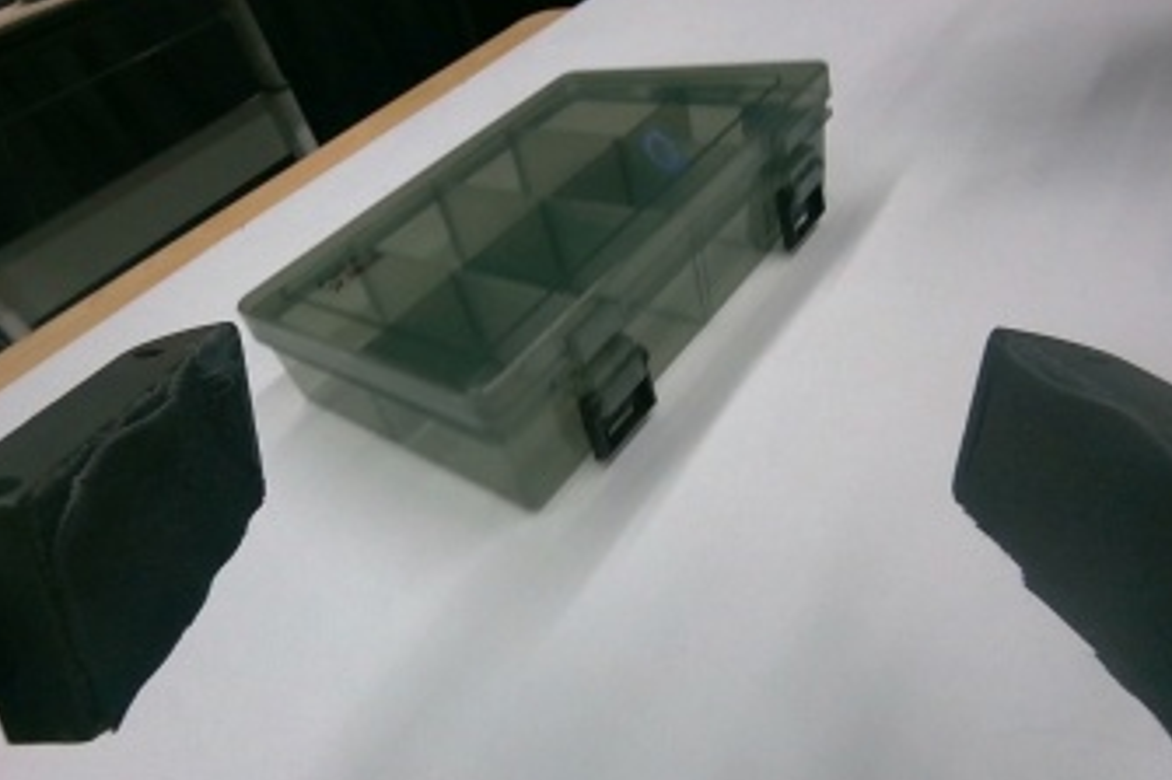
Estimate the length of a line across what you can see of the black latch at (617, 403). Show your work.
Real size ≈ 3.4 cm
Edges: (617, 337), (617, 449)
Size in pixels = 449 - 337 = 112 px
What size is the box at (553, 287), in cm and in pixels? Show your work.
Real size ≈ 20.6 cm
Edges: (362, 421), (827, 97)
Size in pixels = sqrt((827 - 362)^2 + (421 - 97)^2) = 567 px
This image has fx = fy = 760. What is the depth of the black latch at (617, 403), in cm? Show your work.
Distance = focal length * real size / size in pixels = 760 * 3.4 / 112 = 23.1 cm
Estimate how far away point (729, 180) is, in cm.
24.8
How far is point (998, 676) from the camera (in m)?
0.15
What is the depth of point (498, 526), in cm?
22.3
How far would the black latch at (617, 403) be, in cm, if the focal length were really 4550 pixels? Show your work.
Distance = focal length * real size / size in pixels = 4550 * 3.4 / 112 = 138.1 cm
